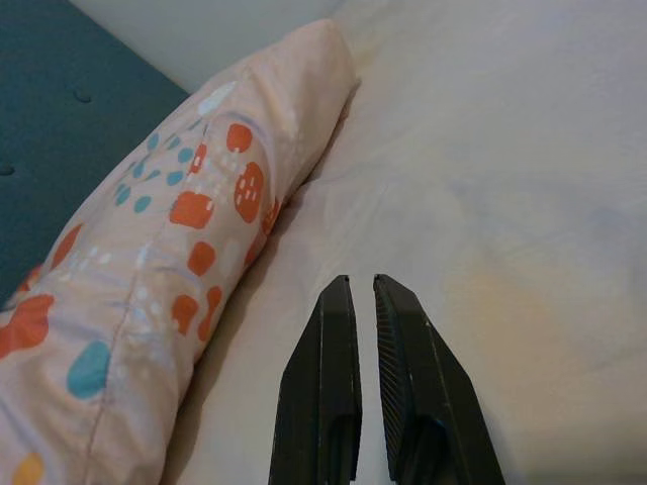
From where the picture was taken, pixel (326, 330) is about 8.2 cm away.
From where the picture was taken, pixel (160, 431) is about 22.0 cm away.
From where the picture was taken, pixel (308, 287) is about 24.1 cm away.
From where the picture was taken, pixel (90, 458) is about 19.4 cm away.
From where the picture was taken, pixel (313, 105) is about 35.5 cm away.
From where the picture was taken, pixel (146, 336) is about 23.2 cm away.
